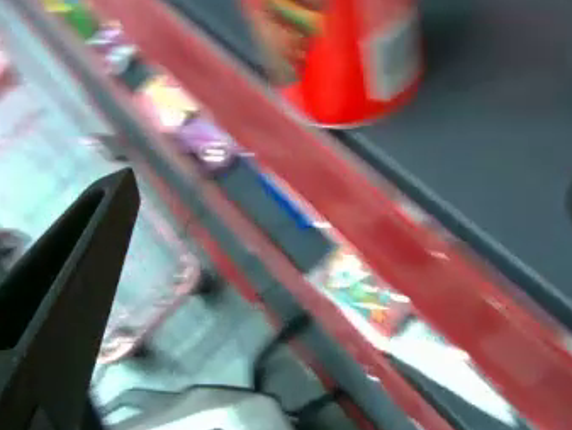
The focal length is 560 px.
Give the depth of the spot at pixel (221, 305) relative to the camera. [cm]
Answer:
126.9 cm
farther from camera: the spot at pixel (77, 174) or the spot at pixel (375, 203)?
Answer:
The spot at pixel (77, 174)
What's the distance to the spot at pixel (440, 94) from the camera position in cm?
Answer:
23.5 cm
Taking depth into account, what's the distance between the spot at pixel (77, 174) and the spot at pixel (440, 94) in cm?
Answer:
137.1 cm
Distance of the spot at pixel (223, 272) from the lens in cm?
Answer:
130.2 cm
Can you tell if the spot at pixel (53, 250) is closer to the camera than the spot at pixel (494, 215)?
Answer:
Yes
